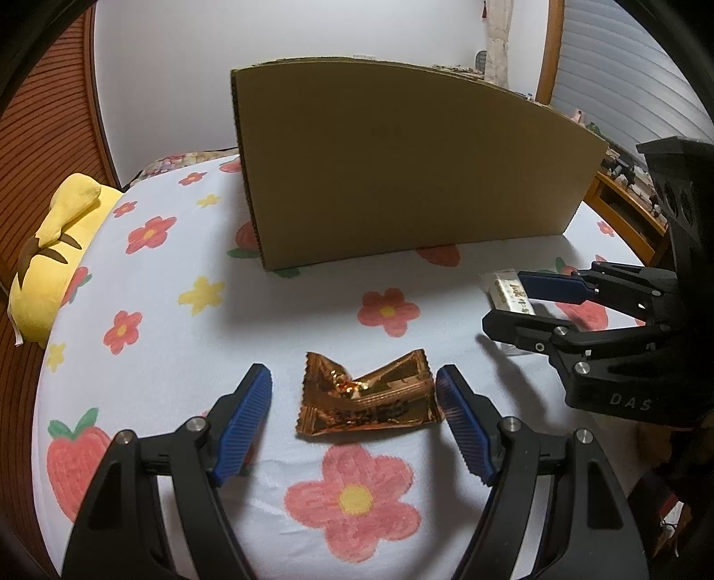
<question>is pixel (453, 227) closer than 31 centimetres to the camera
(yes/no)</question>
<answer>yes</answer>
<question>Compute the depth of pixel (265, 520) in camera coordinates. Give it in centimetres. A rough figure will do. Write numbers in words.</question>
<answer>eight centimetres</answer>
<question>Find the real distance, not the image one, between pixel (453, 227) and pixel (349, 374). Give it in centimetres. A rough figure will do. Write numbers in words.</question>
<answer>twelve centimetres</answer>
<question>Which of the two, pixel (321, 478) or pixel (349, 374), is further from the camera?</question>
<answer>pixel (349, 374)</answer>
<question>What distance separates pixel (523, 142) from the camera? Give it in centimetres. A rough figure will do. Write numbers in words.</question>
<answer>thirteen centimetres</answer>
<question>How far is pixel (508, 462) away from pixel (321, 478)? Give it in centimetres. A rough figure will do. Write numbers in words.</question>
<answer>seven centimetres</answer>
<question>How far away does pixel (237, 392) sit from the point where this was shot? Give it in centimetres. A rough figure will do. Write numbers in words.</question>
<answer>nine centimetres</answer>
